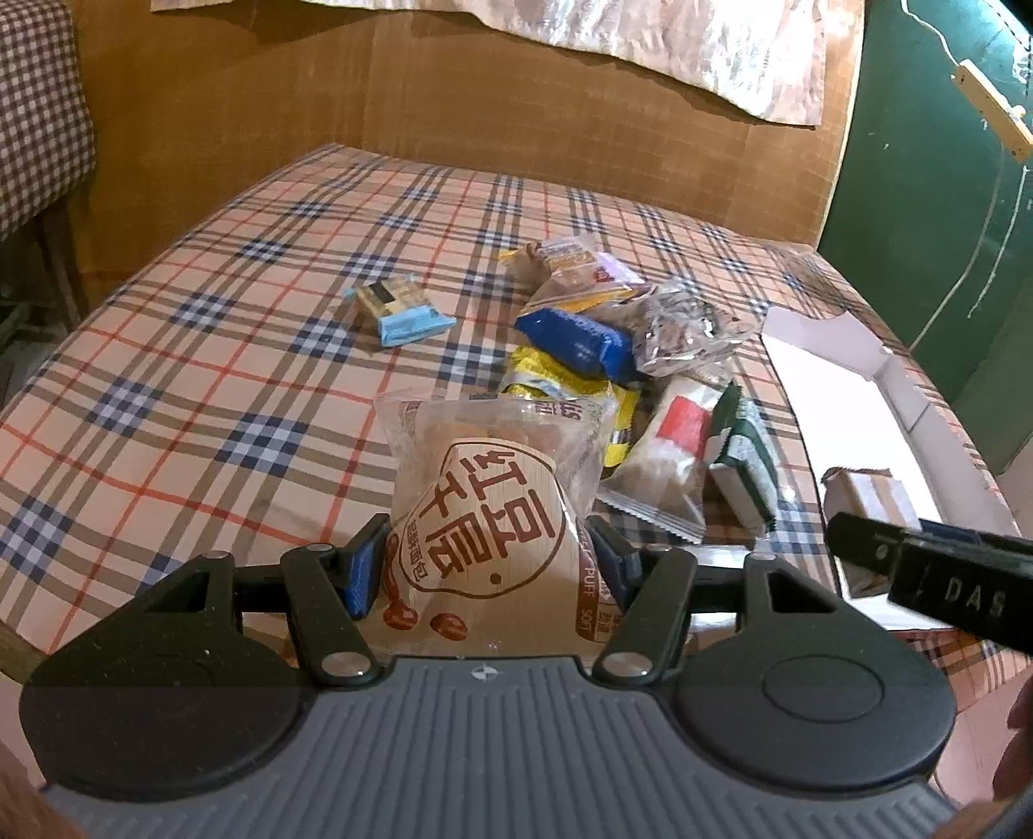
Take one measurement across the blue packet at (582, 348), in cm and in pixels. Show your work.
Real size ≈ 3.2 cm
Endpoints: (573, 372), (594, 320)
Size in pixels = √((594 − 573)² + (372 − 320)²) = 56 px
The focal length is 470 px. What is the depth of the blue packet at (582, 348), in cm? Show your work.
Depth = focal length × real size / size in pixels = 470 × 3.2 / 56 = 26.9 cm
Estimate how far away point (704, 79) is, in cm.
65.3
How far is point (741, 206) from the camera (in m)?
0.826
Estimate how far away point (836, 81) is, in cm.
63.4
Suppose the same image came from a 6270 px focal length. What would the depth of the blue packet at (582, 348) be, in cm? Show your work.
Depth = focal length × real size / size in pixels = 6270 × 3.2 / 56 = 358.3 cm
